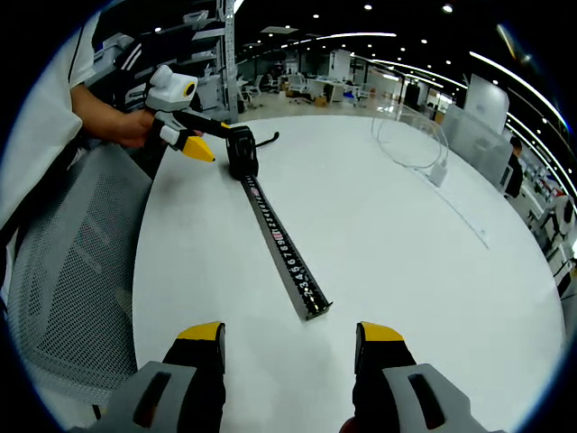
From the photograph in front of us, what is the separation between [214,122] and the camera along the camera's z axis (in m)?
0.290

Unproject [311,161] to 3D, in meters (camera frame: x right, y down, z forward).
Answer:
(0.040, -0.137, 0.367)

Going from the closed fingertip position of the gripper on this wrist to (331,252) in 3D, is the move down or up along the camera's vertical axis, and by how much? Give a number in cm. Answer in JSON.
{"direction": "up", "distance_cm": 3.4}

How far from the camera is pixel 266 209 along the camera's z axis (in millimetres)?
261

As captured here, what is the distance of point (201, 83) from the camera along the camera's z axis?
0.898m

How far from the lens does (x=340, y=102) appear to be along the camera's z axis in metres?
3.692

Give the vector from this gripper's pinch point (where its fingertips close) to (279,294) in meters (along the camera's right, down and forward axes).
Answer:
(-0.016, 0.005, 0.060)

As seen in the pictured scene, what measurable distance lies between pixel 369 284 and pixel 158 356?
0.243 meters

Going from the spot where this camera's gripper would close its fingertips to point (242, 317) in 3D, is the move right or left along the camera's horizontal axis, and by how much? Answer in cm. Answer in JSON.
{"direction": "left", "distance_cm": 5.1}

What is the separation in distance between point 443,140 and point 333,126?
2.119ft

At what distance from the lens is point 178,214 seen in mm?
261

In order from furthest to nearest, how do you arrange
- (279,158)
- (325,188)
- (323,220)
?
(279,158) → (325,188) → (323,220)

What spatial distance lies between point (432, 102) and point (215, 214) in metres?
6.321

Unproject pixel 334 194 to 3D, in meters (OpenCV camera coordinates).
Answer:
(0.069, -0.055, 0.296)

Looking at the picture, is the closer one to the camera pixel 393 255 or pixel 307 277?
pixel 307 277

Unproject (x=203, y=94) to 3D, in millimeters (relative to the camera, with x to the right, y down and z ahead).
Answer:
(-608, -929, 970)

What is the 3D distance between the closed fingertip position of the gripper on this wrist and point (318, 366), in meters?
0.067

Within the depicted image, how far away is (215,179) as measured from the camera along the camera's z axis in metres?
0.320

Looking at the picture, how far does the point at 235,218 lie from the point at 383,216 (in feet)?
0.716

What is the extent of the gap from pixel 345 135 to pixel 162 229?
50.2 cm

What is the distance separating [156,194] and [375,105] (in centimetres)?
522.5

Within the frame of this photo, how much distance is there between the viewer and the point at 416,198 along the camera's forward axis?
30.4cm

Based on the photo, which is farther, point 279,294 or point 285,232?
point 285,232

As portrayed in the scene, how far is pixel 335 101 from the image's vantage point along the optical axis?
3645 mm

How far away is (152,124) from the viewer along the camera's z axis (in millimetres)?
201

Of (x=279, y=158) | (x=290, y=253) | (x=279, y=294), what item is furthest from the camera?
(x=279, y=158)

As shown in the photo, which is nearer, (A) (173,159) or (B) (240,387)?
(B) (240,387)
